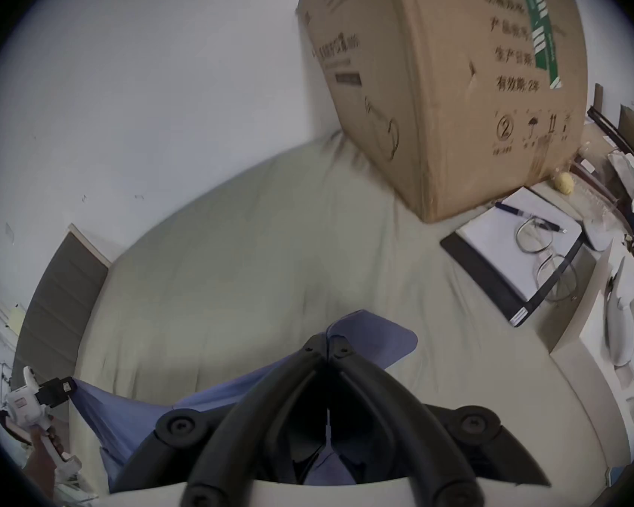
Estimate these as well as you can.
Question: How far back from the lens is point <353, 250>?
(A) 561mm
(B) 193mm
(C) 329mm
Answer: C

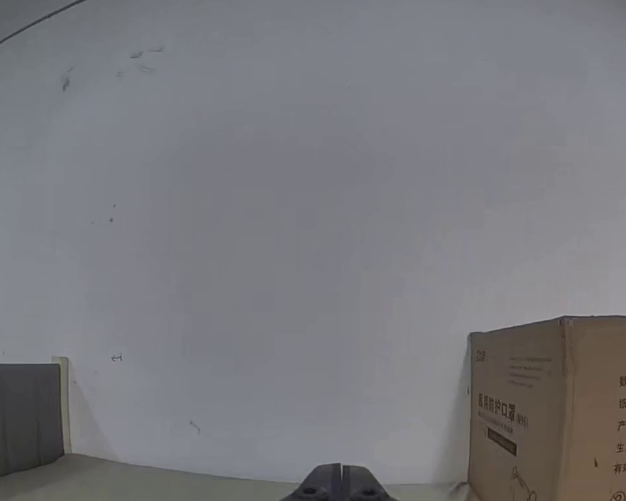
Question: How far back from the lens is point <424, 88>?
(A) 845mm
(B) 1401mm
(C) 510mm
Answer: B

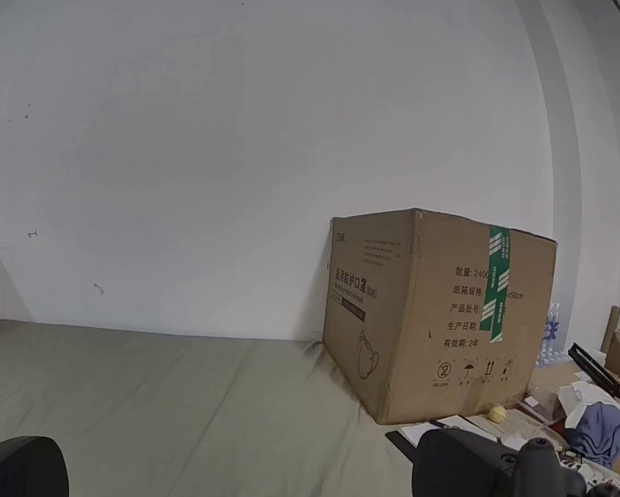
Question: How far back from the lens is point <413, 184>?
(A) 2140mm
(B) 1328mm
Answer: B

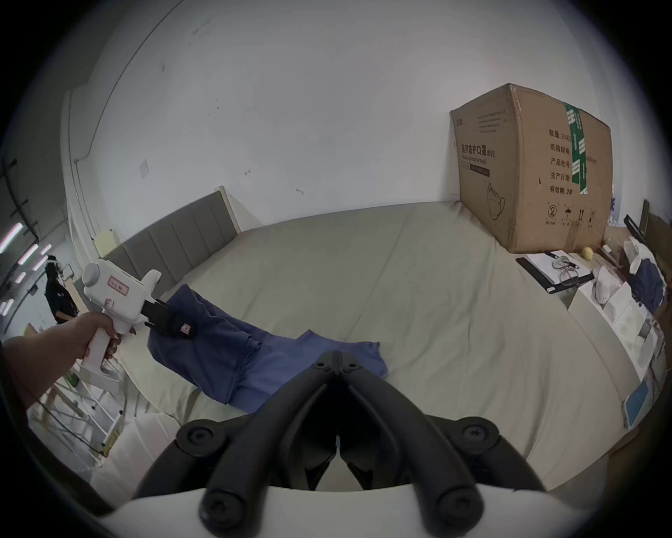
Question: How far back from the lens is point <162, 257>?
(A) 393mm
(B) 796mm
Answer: B

